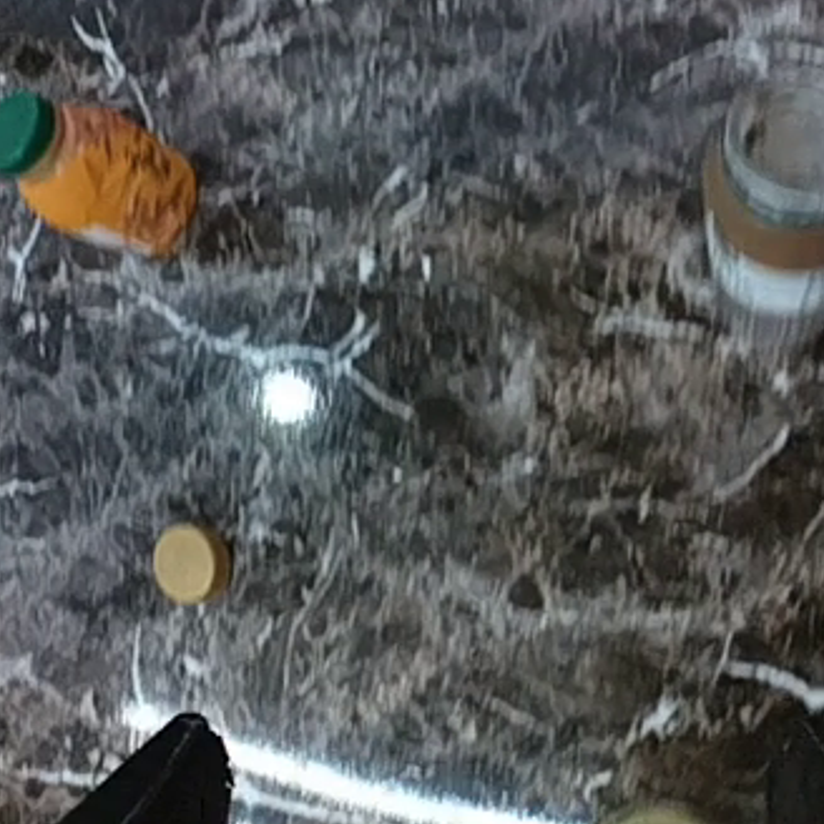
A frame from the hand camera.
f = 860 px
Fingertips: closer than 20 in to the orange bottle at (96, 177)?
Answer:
Yep.
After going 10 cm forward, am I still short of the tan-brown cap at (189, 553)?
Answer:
Yep.
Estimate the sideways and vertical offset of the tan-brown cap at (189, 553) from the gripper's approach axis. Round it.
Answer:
Left by 15 cm, down by 18 cm.
